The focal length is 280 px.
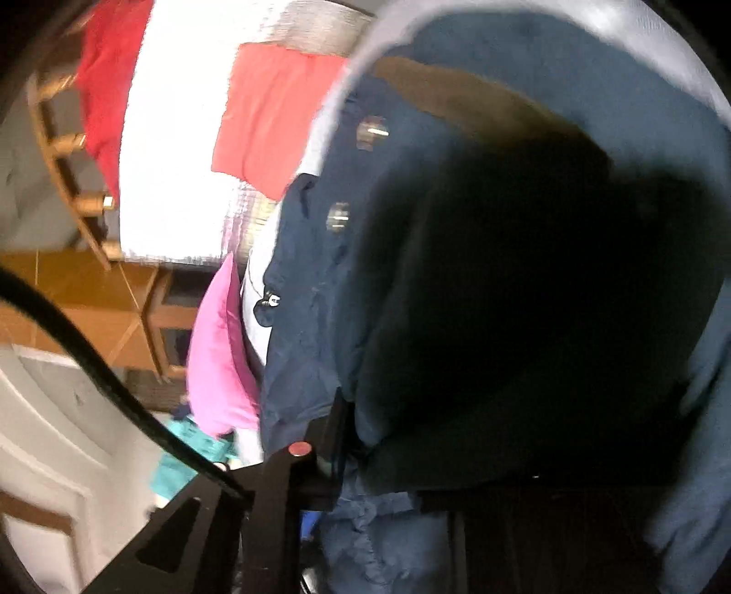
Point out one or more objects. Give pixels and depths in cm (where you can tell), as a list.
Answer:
- pink pillow (219, 357): 51.9 cm
- jacket (502, 297)
- black cable (114, 388)

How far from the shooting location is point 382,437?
0.082 m

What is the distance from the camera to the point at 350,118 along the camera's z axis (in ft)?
0.501

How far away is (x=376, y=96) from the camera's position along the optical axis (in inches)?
4.89

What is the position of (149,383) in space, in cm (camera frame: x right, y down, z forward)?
(-356.2, 99.5, 342.8)

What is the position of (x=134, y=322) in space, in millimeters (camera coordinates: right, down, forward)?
(-845, 2, 748)

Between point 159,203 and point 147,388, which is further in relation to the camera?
point 147,388

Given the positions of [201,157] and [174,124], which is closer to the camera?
[174,124]

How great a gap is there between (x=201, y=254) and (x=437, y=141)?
1.052 m

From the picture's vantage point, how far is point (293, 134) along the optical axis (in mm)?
502

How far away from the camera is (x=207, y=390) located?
52.6 cm

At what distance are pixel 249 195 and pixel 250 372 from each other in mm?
588

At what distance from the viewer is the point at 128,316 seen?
727 mm

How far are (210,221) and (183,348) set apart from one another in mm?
508

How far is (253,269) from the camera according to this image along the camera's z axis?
0.549 meters

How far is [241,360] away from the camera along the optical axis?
0.550 meters

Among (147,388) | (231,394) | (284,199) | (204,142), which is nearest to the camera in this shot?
(284,199)

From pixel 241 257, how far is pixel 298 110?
630 mm
